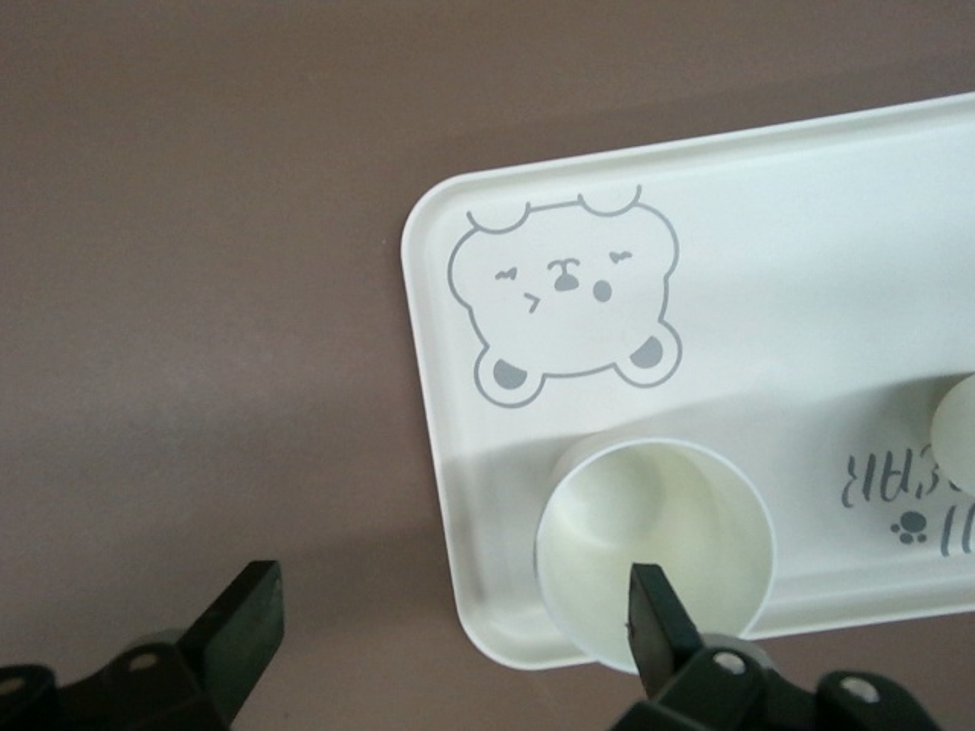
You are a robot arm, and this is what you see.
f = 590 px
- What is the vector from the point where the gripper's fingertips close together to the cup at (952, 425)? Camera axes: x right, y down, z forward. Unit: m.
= (0.208, -0.039, 0.087)
